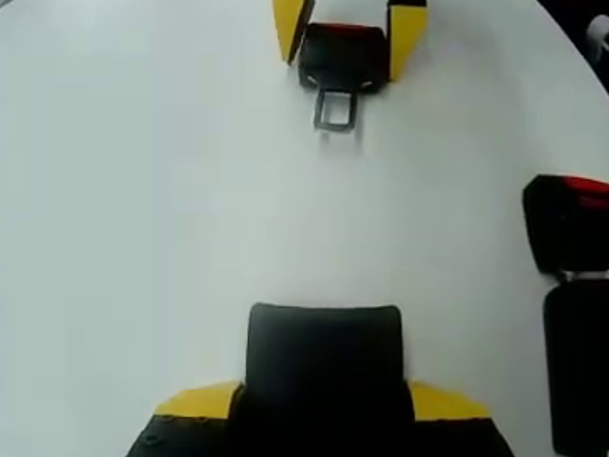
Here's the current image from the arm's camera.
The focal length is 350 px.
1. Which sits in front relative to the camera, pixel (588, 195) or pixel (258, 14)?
Pixel (588, 195).
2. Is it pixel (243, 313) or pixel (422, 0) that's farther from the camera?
Pixel (422, 0).
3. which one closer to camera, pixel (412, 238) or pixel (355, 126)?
Pixel (412, 238).
